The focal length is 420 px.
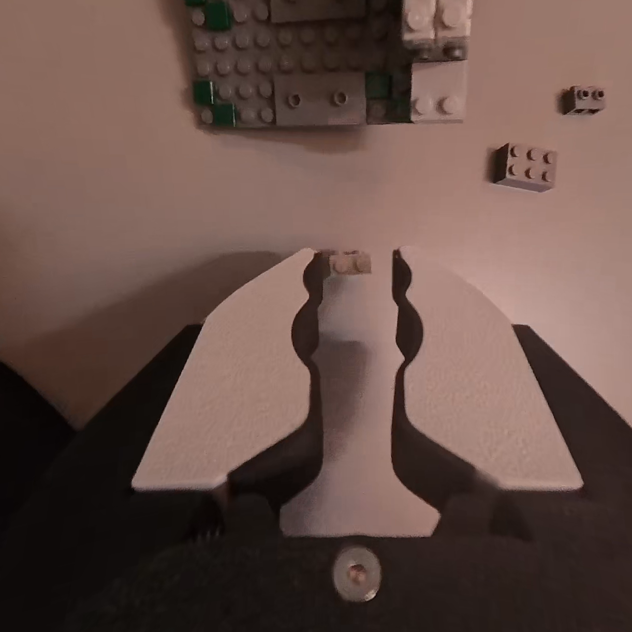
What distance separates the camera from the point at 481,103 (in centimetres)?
17.3

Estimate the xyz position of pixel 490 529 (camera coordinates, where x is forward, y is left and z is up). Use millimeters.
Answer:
(67, -28, -33)

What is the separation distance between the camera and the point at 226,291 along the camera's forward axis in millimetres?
166

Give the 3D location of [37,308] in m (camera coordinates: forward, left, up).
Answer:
(0.159, 0.098, 0.004)

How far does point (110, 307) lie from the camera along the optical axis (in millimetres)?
162

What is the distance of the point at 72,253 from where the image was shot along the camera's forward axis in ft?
0.523

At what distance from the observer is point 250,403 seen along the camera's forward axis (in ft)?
0.258

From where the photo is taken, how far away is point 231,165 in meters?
0.164

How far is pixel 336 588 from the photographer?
0.169ft

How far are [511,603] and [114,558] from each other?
0.163ft

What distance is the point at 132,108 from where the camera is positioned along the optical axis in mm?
159

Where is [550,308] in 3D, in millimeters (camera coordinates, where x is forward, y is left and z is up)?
(181, -108, 4)

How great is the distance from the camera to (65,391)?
0.530 feet
